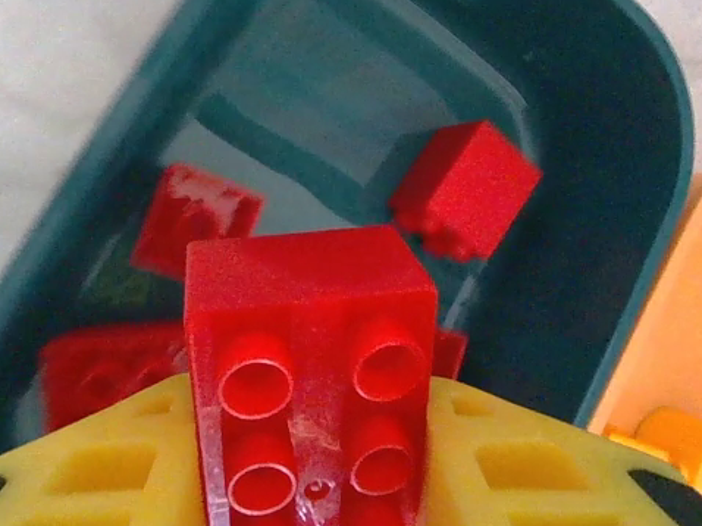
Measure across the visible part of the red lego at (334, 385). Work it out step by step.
Actual size ≈ 2.9 cm
Endpoints: (193, 385), (428, 385)
Apparent size = 428 − 193 = 235 px
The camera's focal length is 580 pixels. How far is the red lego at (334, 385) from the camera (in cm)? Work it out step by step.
Depth = focal length × actual size ÷ apparent size = 580 × 2.9 ÷ 235 = 7.2 cm
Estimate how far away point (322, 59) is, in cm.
21.5
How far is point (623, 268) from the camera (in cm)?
18.7
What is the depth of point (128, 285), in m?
0.194
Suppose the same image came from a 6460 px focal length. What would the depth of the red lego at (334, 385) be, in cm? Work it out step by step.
Depth = focal length × actual size ÷ apparent size = 6460 × 2.9 ÷ 235 = 79.7 cm
